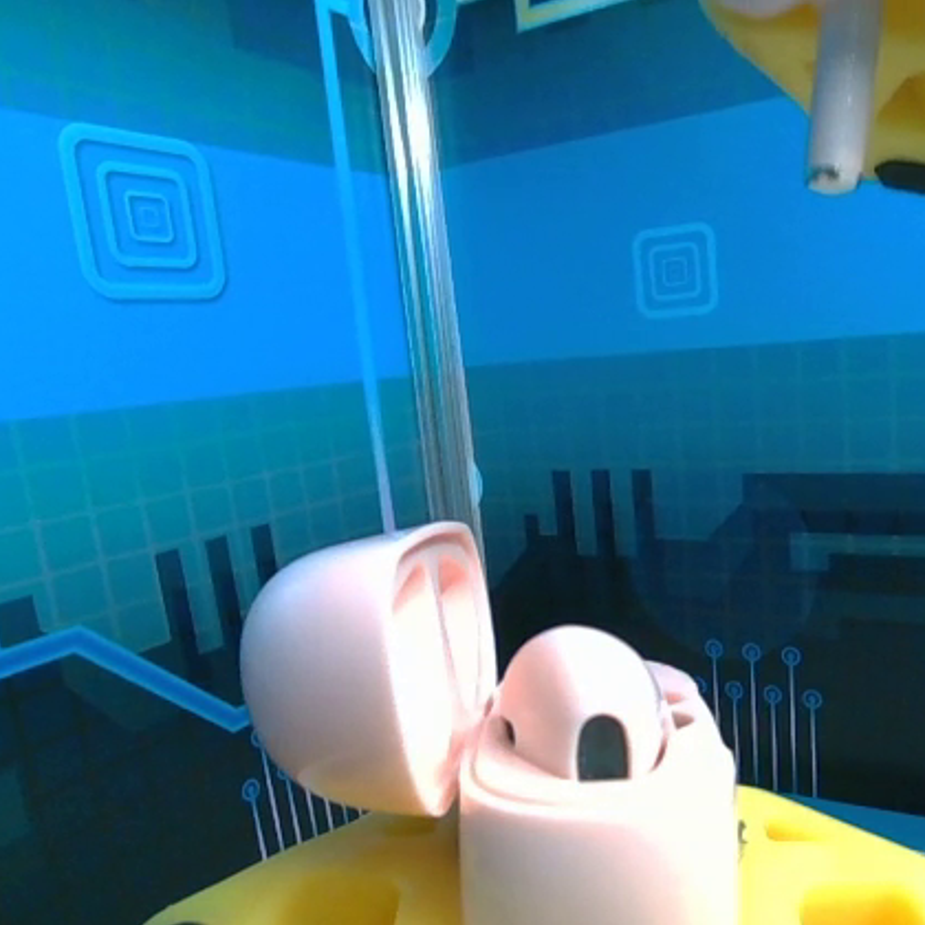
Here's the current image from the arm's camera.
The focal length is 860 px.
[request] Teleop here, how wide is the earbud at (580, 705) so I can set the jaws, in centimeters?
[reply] Looks like 1.3 centimetres.
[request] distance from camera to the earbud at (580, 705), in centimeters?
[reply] It's roughly 6.2 centimetres from the lens.
